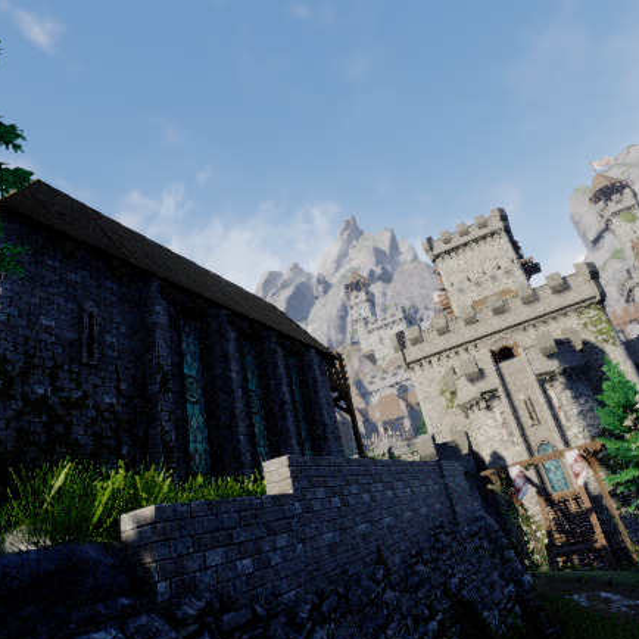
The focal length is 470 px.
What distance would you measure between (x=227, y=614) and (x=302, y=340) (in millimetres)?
14619

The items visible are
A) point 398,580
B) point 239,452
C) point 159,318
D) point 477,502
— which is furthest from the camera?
point 477,502

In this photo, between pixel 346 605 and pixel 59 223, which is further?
pixel 59 223

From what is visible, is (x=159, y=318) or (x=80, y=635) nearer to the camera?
(x=80, y=635)

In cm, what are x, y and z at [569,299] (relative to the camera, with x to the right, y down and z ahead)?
(2418, -200, 4408)

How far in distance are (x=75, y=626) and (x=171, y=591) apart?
3.35 feet

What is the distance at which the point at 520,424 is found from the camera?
40697 millimetres

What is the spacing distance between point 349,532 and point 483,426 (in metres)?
37.0

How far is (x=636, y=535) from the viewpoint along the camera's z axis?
35.4 m

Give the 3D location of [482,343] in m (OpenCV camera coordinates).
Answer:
(16.64, 2.35, 47.34)

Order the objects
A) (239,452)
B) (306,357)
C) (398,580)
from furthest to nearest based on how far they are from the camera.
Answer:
1. (306,357)
2. (239,452)
3. (398,580)

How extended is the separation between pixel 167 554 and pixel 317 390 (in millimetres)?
14927

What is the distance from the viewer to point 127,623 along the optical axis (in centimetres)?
480

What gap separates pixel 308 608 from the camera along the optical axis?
284 inches

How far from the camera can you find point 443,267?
6284cm

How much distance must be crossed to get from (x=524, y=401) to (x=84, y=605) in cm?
4168

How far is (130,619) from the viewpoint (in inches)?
194

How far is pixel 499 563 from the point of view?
1730cm

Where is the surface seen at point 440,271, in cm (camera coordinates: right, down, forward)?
(1665, -667, 6298)

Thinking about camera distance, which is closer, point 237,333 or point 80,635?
point 80,635

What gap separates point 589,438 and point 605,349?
8860 mm

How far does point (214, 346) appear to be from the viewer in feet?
49.8

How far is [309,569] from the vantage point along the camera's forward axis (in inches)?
305
